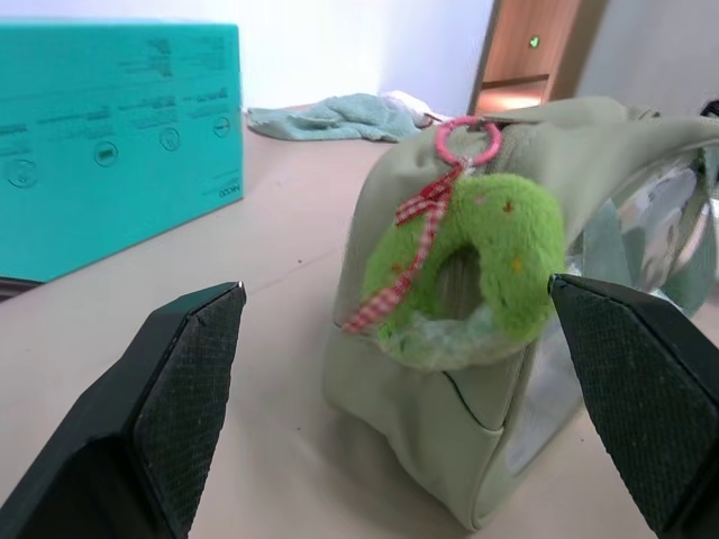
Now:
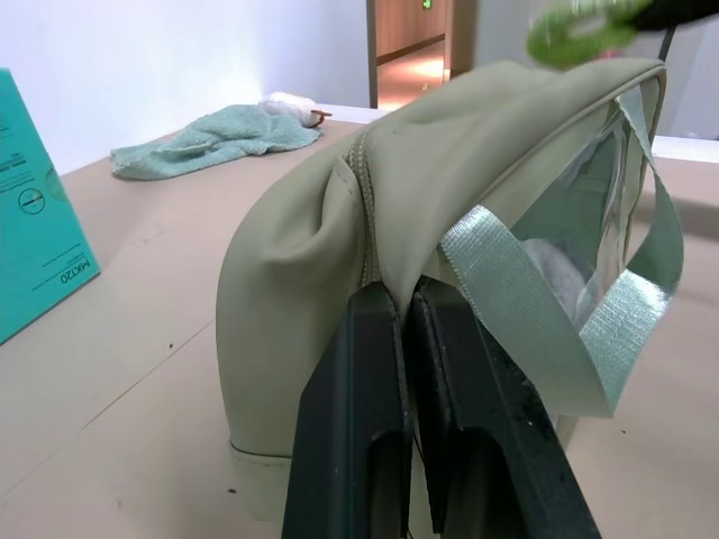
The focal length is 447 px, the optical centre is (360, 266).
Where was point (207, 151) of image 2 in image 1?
[329, 126]
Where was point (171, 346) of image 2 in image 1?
[300, 261]
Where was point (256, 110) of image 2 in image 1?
[379, 102]
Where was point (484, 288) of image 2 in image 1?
[597, 227]
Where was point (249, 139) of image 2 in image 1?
[367, 125]
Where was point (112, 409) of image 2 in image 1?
[257, 290]
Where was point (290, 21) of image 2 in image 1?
[418, 32]
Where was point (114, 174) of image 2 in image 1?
[249, 127]
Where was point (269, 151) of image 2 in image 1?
[382, 138]
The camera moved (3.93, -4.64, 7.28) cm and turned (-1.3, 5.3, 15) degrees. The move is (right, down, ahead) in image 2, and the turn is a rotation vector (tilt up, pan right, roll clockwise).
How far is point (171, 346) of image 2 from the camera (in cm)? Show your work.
Same point in image 1: (300, 261)
Lens distortion: small
Without the rotation = (300, 261) rotated by (1.3, -5.3, -15) degrees = (257, 272)
Parallax in x = 257 - 171 = 86 px
Pixels from centre = 257 - 360 = -103 px
Depth = (focal length * move right - pixels from centre * move ahead) / parallax = (447 * 3.93 - (-103) * 7.28) / 86 = (1756.71 - (-749.84)) / 86 = 2506.55 / 86 = 29.1 cm
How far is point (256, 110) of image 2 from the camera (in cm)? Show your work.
Same point in image 1: (379, 102)
Lens distortion: small
Without the rotation = (379, 102) rotated by (1.3, -5.3, -15) degrees = (293, 96)
Parallax in x = 293 - 256 = 37 px
Pixels from centre = 293 - 360 = -67 px
Depth = (focal length * move right - pixels from centre * move ahead) / parallax = (447 * 3.93 - (-67) * 7.28) / 37 = (1756.71 - (-487.76)) / 37 = 2244.47 / 37 = 60.7 cm
